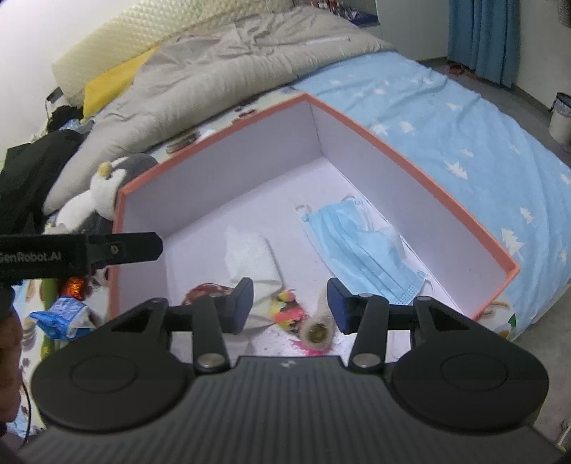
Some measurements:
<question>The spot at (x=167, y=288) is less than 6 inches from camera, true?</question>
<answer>nope</answer>
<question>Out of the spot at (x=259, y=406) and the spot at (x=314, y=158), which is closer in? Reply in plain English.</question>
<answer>Looks like the spot at (x=259, y=406).</answer>
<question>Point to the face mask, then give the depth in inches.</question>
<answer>(x=360, y=250), 10.8 inches</answer>
